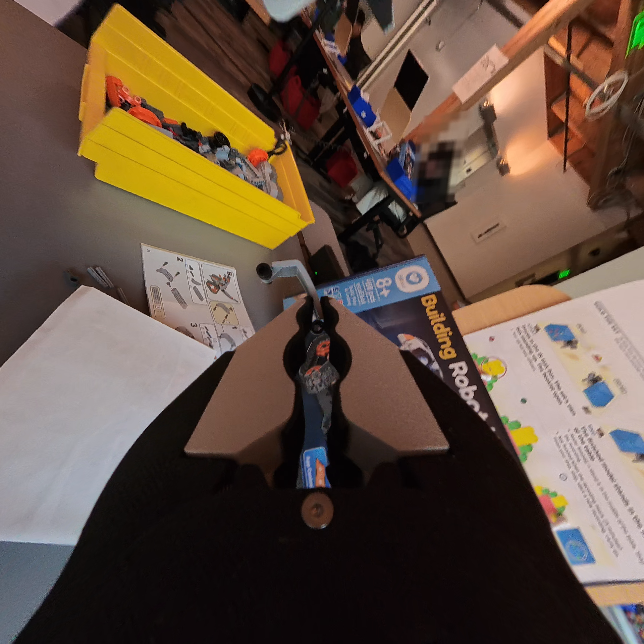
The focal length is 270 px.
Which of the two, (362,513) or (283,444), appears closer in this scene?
(362,513)

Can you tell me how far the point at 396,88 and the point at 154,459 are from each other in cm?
274.6

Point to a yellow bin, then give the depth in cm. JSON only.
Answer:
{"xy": [195, 205], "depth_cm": 37.9}

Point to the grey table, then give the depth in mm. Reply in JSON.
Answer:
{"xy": [52, 216], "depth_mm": 266}

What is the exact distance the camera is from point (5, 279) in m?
0.220

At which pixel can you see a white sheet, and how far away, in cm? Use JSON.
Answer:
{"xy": [87, 400], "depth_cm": 19.8}

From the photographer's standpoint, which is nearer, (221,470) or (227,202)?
(221,470)

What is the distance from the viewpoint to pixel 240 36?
325.0 cm

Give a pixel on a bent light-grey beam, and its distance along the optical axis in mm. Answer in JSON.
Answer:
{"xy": [296, 266], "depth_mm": 142}

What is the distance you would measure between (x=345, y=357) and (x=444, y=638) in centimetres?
6.6

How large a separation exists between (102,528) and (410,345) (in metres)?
0.325

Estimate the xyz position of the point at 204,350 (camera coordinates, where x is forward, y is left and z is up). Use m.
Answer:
(0.290, 0.126, -0.031)

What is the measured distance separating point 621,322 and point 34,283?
62.6 centimetres

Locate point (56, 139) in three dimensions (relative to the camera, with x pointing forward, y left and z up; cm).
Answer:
(30.3, 29.8, 20.5)

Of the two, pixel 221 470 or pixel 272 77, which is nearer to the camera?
pixel 221 470

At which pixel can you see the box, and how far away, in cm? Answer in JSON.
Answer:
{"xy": [400, 306], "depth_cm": 36.6}

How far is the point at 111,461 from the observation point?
0.635 feet

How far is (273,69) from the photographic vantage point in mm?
3452

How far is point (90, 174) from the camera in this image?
31.4 cm

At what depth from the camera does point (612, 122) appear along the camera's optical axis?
11.517 feet

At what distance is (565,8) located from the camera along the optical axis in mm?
2259

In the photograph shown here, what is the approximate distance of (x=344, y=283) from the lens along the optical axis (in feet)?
1.331
